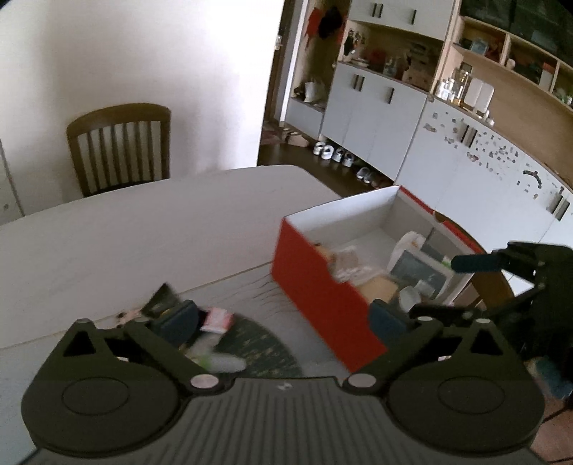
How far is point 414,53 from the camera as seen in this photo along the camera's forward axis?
1.69m

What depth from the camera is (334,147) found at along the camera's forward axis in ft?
8.37

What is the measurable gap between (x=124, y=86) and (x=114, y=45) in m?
0.19

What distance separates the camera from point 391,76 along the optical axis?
1.93 m

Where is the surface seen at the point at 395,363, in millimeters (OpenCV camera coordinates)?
(31, 35, 65)

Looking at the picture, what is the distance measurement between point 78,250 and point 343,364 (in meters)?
0.44

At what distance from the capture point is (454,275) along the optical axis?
0.38m

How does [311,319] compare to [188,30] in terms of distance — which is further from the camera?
[188,30]

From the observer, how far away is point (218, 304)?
1.121 feet

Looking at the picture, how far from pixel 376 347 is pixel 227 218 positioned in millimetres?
334

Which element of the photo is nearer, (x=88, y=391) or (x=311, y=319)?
(x=88, y=391)

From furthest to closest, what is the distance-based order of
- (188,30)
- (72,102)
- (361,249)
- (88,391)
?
(188,30), (72,102), (361,249), (88,391)

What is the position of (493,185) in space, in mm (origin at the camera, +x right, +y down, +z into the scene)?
(1379, -348, 1338)

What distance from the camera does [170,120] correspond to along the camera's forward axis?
101.2cm

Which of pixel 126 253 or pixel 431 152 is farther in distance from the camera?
pixel 431 152

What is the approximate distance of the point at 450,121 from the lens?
57.17 inches

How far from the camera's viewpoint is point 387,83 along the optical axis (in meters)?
1.76

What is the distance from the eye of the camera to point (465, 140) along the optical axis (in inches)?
55.66

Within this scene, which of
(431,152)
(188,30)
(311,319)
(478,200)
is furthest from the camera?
(431,152)

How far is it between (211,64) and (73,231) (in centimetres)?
92.5

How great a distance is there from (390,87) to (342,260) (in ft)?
6.53

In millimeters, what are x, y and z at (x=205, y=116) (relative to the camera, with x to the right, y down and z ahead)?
(-361, -560, 1098)

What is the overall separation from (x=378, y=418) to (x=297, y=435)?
0.02 meters
